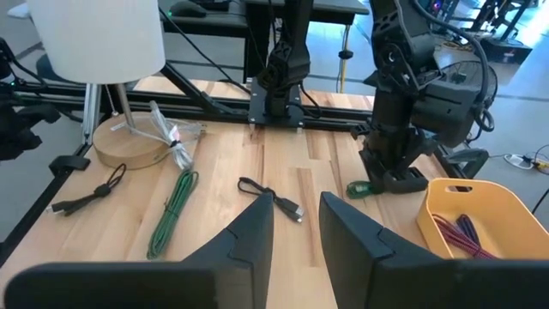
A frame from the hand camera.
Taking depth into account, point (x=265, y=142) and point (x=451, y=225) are 0.371 meters apart.
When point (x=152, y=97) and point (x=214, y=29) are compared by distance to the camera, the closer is point (x=152, y=97).
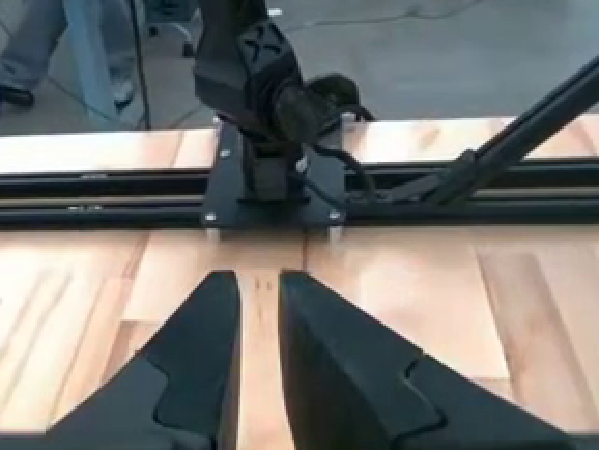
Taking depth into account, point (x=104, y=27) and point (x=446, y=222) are 1.957 meters apart.
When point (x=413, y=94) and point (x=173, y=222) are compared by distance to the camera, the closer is point (x=173, y=222).
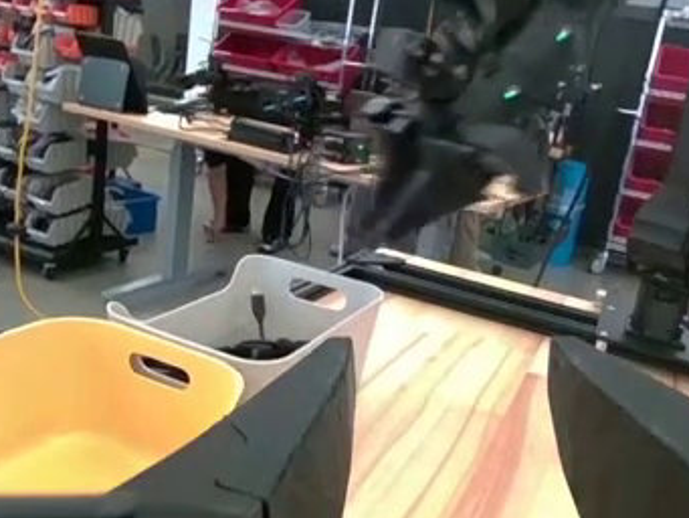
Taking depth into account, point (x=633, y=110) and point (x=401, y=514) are 4.262 meters apart.
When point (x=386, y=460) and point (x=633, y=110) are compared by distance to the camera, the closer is point (x=386, y=460).
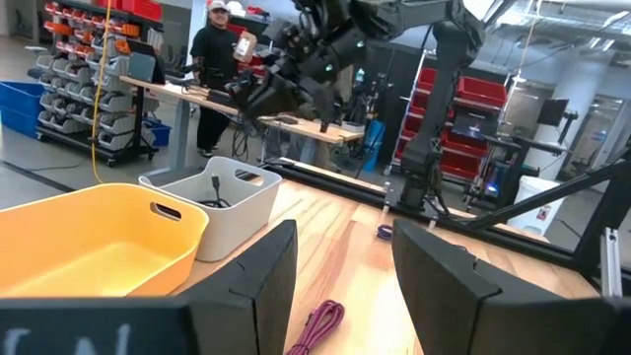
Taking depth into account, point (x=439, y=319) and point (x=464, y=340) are 0.010 meters apart.
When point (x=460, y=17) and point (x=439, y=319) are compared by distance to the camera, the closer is point (x=439, y=319).
